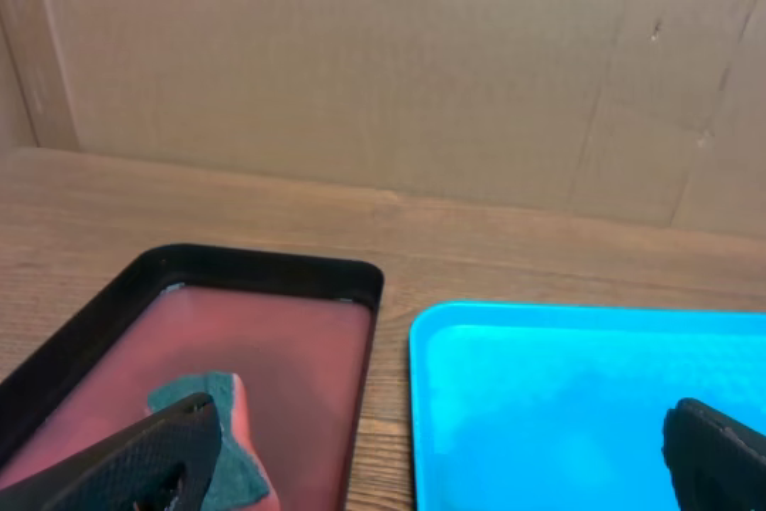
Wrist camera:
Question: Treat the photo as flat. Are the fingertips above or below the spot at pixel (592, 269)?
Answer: below

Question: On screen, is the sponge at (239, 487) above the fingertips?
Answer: no

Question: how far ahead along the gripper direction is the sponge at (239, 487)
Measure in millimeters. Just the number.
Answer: 75

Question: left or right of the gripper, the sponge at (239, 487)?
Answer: left

